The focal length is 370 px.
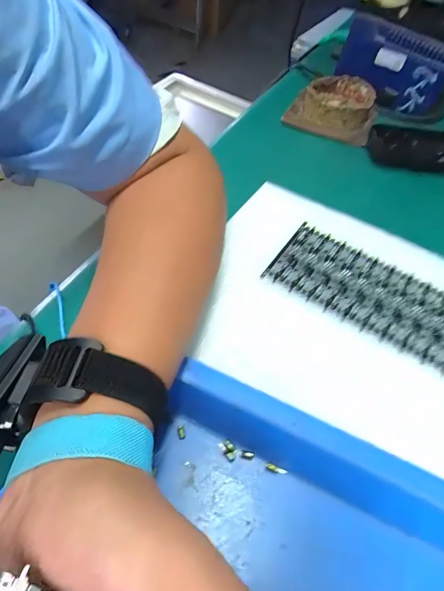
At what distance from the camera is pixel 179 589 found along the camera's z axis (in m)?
0.116

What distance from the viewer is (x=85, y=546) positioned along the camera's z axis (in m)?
0.120

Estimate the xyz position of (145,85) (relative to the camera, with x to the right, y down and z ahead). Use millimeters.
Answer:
(-51, -140, 246)

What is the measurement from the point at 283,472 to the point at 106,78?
0.262m

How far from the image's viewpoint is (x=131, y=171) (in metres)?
0.259

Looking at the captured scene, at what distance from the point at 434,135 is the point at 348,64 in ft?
0.576

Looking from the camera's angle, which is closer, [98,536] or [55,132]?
[98,536]

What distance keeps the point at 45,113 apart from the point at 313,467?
25.7 cm

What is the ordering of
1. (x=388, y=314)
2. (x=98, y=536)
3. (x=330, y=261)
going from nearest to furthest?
(x=98, y=536) → (x=388, y=314) → (x=330, y=261)

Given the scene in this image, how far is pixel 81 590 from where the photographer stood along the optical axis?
118 millimetres

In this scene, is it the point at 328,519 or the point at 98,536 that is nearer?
the point at 98,536

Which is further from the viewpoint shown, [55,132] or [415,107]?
[415,107]

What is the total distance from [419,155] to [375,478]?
391 mm

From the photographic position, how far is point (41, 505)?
13.5 centimetres

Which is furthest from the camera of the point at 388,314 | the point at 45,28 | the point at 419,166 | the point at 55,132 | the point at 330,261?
the point at 419,166

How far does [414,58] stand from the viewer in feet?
1.594

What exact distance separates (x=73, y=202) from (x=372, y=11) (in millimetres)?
1168

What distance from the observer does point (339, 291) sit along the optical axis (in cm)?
31.0

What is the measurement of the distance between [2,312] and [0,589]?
1.185 feet

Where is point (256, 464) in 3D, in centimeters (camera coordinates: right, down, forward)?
(2.2, 10.9, 24.0)

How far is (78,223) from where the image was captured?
142.3 cm

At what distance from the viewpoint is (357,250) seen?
1.106 ft

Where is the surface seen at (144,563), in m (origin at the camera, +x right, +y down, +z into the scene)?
(-0.025, 0.086, 0.118)
